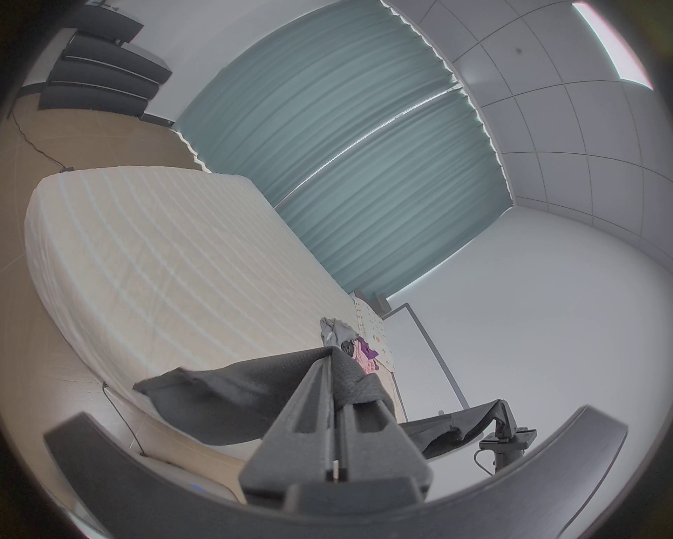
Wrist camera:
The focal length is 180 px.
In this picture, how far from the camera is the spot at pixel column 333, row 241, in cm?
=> 196.6 centimetres.
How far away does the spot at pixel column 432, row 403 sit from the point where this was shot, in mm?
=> 1004 millimetres.
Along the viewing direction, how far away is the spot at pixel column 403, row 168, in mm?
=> 1658 millimetres.
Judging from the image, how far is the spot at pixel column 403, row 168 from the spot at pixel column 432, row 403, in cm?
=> 207.9 centimetres.
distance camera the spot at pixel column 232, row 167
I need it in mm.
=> 1578 millimetres.
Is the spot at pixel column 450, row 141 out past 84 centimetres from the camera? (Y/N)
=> Y.
